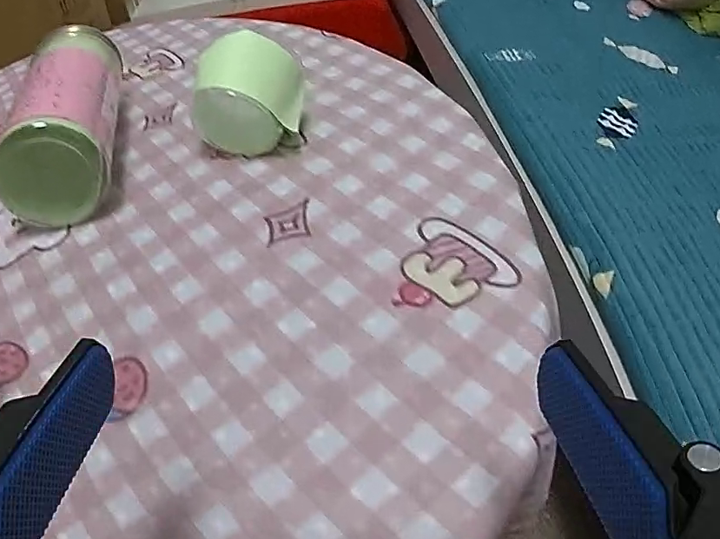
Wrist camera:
(1) Is the pale green cup closer to the image's right edge than to its left edge?
Solution: No
(2) Wedging a spacer between the green lid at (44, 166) and the pale green cup, should it be placed just left or right of the green lid in the image?
Solution: Right
